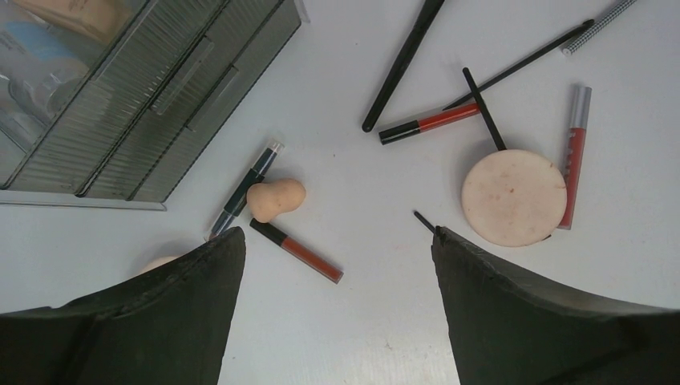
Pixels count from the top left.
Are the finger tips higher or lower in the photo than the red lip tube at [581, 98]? Lower
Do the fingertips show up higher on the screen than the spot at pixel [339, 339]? Yes
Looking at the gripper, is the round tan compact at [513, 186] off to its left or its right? Right
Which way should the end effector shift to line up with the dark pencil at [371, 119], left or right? Right
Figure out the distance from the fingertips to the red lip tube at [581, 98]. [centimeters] Approximately 29.8 centimeters
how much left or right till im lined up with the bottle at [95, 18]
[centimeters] Left by 16.8 centimeters
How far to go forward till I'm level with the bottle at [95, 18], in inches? Approximately 6.4 inches
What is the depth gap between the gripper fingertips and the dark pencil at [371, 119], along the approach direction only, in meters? Approximately 0.187 meters
